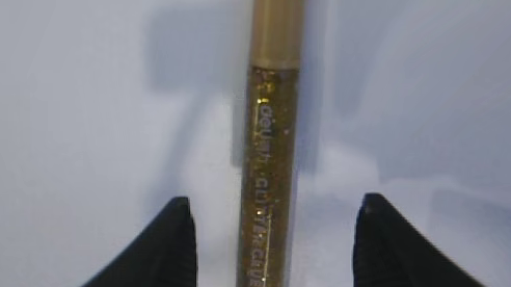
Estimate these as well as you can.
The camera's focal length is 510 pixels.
Only counting the approach direction, the gold glitter glue tube is forward of the fingertip plane by 1.6 cm.
